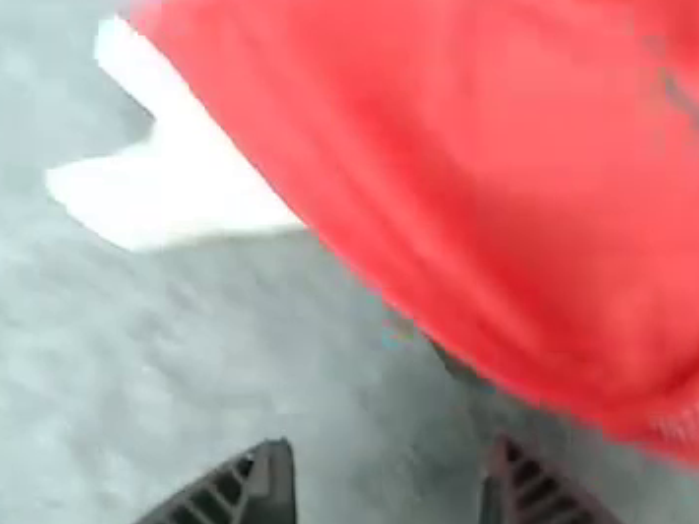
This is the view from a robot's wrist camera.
Of the surface at [28, 101] and the surface at [91, 367], the shallower in depth is the surface at [91, 367].
Checking the surface at [103, 391] against the surface at [58, 83], the farther from the camera turns out to be the surface at [58, 83].
Between the surface at [583, 381] and the surface at [60, 284], the one closer to the camera is the surface at [583, 381].
The range from the camera to the surface at [314, 487] is 22.2 centimetres.
The vector from the surface at [103, 391] to the surface at [60, 284] has a length of 3.5 centimetres.
